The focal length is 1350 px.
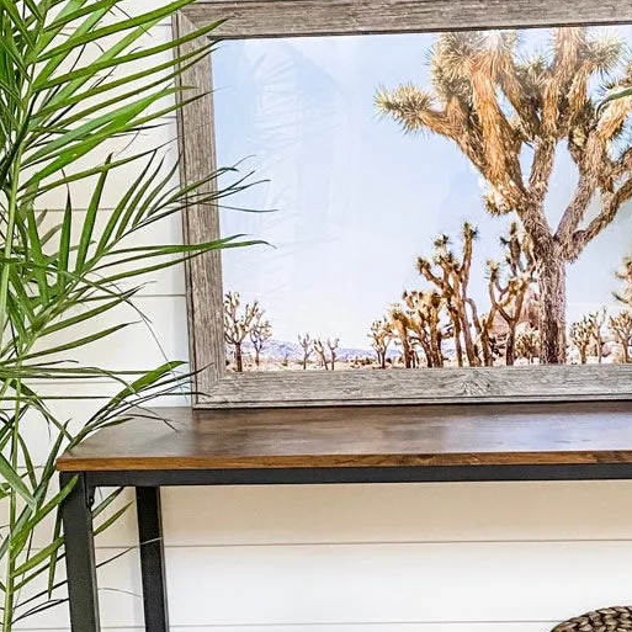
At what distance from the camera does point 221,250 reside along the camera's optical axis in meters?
1.97

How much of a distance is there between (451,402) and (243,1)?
0.63 metres

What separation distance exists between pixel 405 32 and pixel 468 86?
0.12 m

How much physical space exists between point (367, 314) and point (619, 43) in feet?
1.68

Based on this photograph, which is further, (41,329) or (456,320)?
(456,320)

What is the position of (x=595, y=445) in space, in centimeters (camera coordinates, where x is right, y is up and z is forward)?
(33, -15, 157)

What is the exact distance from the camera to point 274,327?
197 centimetres

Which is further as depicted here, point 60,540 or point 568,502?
point 568,502

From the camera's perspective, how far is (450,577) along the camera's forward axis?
2.00 m

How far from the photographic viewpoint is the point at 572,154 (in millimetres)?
1911

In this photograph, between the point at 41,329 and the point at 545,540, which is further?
the point at 545,540

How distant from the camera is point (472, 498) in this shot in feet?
6.51

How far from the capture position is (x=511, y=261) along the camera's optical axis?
1.93 metres

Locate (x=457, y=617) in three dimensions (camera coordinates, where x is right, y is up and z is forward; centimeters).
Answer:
(21, -46, 200)

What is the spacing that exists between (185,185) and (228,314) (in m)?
0.19

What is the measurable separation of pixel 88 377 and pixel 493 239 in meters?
0.63

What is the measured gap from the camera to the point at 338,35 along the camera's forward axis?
1.94 meters

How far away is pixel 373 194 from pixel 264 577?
0.60 m

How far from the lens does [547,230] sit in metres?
1.92

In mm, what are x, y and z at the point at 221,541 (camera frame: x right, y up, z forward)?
(-144, -342, 2038)

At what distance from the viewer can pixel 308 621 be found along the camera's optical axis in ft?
6.66
